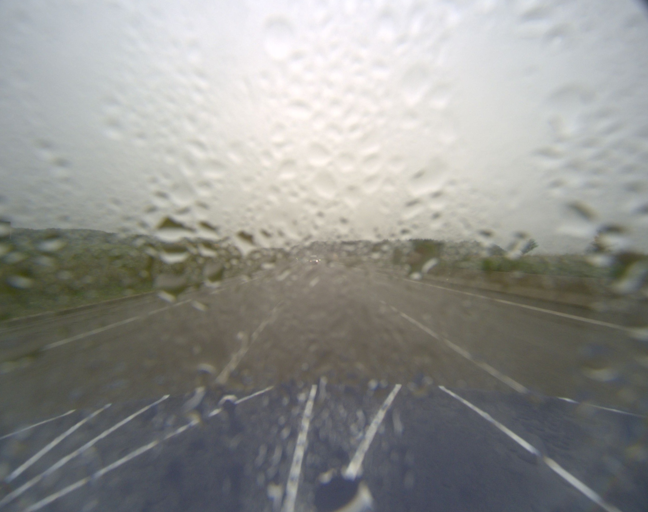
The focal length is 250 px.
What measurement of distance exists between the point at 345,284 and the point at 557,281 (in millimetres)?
9668

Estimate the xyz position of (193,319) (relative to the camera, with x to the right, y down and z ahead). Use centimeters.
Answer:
(-385, 186, 709)

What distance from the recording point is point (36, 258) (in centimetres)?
1201

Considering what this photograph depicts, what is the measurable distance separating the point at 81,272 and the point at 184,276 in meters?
8.98

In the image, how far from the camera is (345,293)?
11.4 meters

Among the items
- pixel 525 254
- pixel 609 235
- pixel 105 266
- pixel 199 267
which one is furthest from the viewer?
pixel 525 254

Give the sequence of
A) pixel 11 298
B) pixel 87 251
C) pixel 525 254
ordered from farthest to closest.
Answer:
pixel 525 254
pixel 87 251
pixel 11 298

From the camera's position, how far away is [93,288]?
40.5 feet

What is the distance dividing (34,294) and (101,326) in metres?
6.98

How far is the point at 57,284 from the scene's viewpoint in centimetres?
1092

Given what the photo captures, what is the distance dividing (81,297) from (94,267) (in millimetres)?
3295

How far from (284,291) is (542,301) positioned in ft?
32.8

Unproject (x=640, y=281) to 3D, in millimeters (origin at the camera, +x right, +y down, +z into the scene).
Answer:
(7487, 606, 6144)

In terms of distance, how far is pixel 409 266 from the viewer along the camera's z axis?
65.6 ft

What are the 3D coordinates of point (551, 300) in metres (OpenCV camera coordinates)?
(6.88, 1.35, 7.76)

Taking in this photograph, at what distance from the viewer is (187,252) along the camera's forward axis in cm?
2678

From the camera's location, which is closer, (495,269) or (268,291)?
(495,269)

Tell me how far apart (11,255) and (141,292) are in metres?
5.48

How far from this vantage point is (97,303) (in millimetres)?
9730

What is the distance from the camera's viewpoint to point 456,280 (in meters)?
13.0

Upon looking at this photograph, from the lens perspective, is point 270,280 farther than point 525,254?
No

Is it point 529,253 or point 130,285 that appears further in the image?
point 529,253

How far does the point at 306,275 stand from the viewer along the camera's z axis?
2421cm
